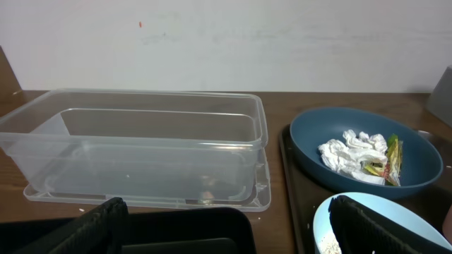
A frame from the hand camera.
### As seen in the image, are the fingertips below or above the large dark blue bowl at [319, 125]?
Below.

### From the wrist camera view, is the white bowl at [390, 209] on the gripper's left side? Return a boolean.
False

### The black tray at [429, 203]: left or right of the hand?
Right.

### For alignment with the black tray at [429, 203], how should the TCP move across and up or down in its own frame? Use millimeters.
269 millimeters to the right, then 152 millimeters down.

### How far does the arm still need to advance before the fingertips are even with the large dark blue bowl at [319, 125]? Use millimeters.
316 millimeters.

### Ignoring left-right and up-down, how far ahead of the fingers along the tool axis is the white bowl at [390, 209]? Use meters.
0.109 meters.

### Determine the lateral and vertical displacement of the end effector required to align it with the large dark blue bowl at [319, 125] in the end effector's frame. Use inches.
6.8 inches to the right, then 4.5 inches down.

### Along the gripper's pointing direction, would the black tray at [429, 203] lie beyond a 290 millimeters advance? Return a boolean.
False

